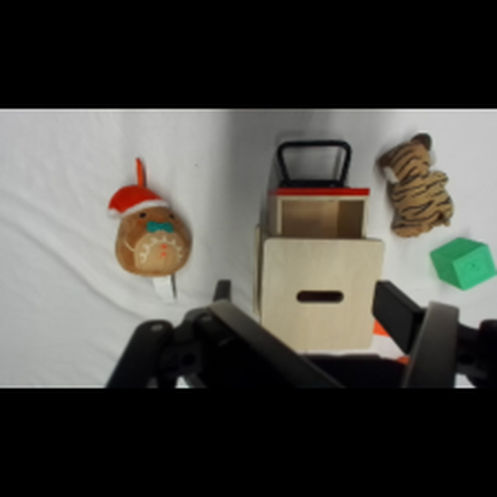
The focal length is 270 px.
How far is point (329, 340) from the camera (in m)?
0.376
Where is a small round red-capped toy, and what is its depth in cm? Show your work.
Location: (151, 240)
Edges: (117, 193), (172, 274)
Size in pixels = √((172 − 117)² + (274 − 193)²) = 98 px
True size ≈ 13.4 cm
Distance = focal length × true size ÷ size in pixels = 270 × 13.4 ÷ 98 = 36.9 cm
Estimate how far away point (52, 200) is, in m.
0.412
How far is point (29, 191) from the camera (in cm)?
40.7
